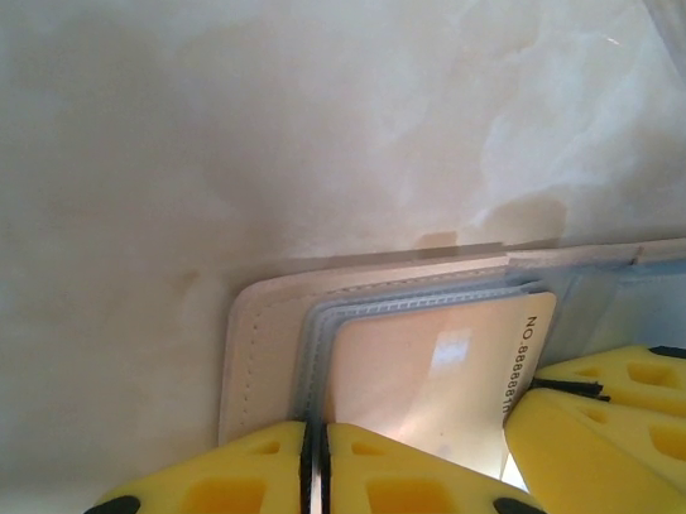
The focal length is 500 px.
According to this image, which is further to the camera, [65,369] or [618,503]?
[618,503]

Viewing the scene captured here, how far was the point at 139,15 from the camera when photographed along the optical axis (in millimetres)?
54

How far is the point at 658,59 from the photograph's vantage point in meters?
0.10

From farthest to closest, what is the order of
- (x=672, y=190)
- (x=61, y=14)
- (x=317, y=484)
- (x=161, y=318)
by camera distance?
(x=672, y=190), (x=317, y=484), (x=161, y=318), (x=61, y=14)

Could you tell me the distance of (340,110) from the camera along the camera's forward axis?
72 mm

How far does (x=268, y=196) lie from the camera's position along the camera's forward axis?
72mm

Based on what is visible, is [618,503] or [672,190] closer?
[618,503]

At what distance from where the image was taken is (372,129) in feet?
0.25

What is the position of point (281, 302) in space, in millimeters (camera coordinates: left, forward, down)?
(10, 78, 7)

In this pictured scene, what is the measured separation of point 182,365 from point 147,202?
0.03 meters

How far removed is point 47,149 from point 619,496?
10.9cm

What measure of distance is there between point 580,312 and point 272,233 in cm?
8.2

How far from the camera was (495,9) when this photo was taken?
7.7cm

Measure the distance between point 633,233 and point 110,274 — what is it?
119mm

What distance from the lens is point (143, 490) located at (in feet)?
0.20

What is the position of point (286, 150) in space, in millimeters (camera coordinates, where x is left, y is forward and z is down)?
(8, 70, -15)

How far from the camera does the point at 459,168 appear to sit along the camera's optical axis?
8.8cm

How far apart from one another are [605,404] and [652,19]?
0.08 m

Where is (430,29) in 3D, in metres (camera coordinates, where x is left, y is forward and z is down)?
(-0.013, 0.073, -0.033)

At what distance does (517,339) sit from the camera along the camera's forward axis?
10.7 cm

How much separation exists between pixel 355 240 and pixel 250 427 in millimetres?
37

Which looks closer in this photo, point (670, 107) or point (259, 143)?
point (259, 143)

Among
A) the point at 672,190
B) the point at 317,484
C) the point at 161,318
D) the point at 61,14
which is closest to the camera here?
the point at 61,14
